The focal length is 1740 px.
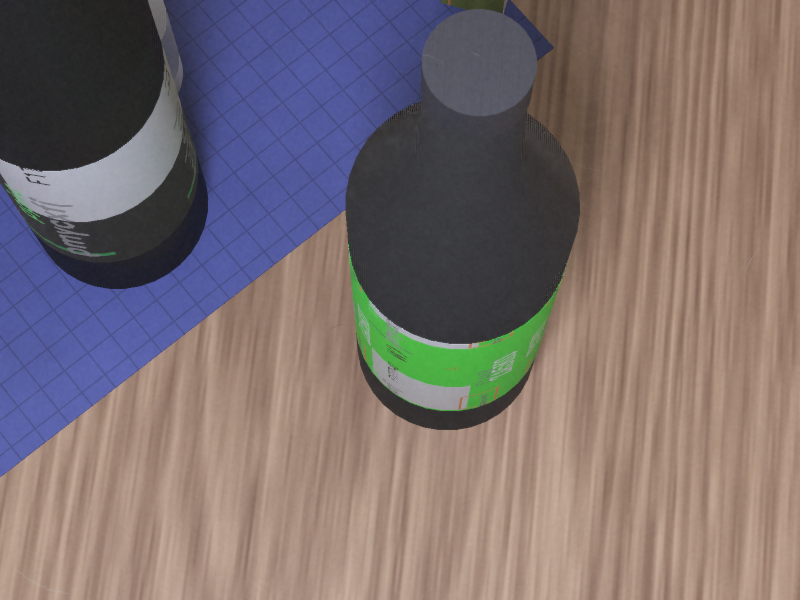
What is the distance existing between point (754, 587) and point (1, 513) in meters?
0.312

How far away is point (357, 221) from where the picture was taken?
0.554 metres

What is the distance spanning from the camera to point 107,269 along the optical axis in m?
0.719

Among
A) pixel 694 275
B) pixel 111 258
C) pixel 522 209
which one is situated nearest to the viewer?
pixel 522 209

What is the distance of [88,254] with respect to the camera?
69.8 centimetres

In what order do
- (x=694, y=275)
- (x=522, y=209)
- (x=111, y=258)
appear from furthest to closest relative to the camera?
(x=694, y=275) → (x=111, y=258) → (x=522, y=209)

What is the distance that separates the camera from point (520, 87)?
450 mm

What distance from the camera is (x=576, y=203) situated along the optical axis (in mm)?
560

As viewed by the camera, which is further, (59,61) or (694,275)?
(694,275)

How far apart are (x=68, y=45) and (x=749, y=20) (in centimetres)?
35.5

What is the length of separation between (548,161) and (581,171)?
0.229 m

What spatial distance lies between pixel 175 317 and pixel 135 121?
0.530 feet

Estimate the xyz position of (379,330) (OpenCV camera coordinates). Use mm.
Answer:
(-7, 11, 616)

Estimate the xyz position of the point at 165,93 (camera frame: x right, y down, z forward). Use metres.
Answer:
(-0.083, -0.073, 0.620)

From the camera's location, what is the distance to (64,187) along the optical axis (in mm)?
619

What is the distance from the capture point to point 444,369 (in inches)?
24.58

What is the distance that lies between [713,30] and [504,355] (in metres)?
0.238

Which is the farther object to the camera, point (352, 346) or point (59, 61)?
point (352, 346)

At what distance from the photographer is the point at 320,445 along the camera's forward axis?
0.730 m

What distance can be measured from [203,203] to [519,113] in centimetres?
30.5

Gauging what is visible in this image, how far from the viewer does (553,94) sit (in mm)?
773

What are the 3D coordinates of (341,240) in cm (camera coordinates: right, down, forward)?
(-2.5, -2.6, 75.4)
